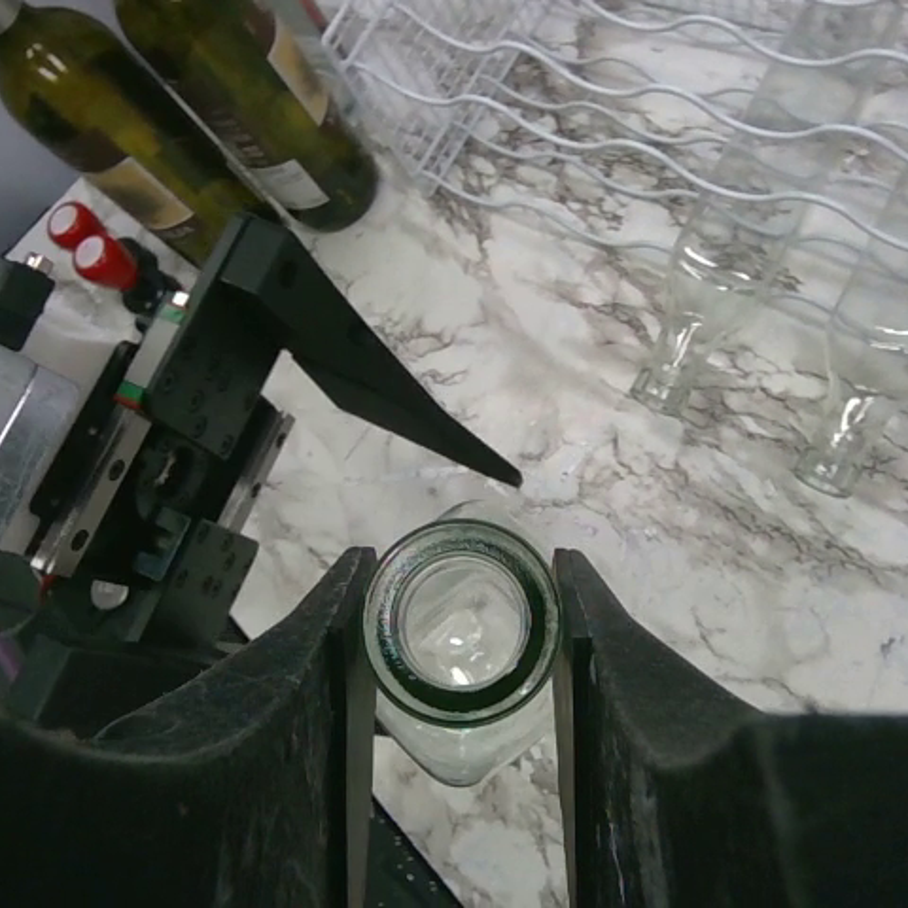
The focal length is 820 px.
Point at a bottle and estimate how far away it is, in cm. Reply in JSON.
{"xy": [218, 46], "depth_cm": 44.3}
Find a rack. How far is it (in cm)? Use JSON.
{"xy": [585, 93], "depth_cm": 56.6}
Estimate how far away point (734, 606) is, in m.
0.435
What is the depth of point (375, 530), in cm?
51.2
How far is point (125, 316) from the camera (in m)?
0.633
